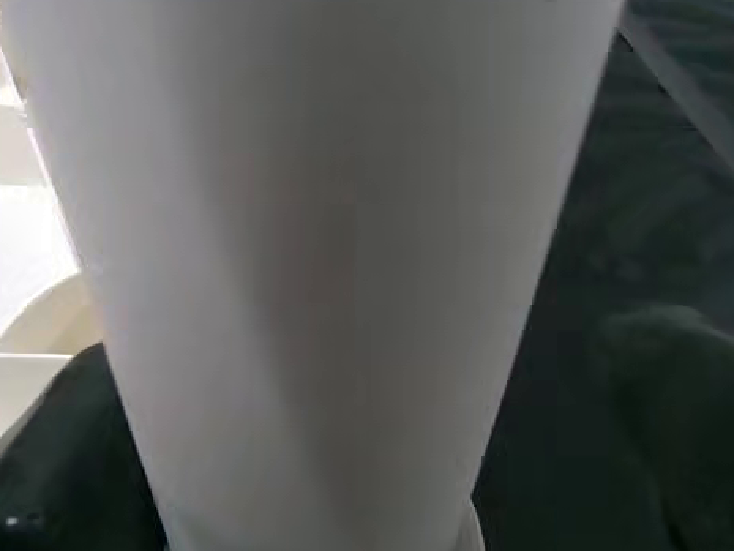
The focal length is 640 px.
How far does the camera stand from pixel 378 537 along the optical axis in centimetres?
6.1

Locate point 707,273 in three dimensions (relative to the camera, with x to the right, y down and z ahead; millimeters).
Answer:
(120, -1, 227)

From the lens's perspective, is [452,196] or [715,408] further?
[715,408]

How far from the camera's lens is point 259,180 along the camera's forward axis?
3.9 cm

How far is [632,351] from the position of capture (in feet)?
0.287

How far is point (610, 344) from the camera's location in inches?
3.65

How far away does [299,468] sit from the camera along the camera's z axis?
2.16 inches

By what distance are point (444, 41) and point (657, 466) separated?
2.53 inches

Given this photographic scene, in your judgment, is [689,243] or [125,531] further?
[689,243]

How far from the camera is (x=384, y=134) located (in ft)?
0.129

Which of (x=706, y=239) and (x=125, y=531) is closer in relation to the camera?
(x=125, y=531)

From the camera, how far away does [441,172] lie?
4.2cm

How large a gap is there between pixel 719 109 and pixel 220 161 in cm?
33.3

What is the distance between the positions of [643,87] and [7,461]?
1.125 ft

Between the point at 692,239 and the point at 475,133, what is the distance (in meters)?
0.231

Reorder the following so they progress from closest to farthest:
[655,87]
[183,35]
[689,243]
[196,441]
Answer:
1. [183,35]
2. [196,441]
3. [689,243]
4. [655,87]

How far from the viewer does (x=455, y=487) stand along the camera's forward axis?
0.065 meters

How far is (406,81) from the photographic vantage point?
3.8 centimetres

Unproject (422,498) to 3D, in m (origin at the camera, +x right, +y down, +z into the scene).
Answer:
(0.005, 0.021, 0.061)

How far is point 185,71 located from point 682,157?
291 millimetres

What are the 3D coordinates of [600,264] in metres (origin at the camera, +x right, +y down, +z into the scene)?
(0.083, -0.004, 0.229)

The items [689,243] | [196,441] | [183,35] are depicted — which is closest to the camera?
[183,35]

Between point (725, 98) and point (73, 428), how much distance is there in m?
0.345
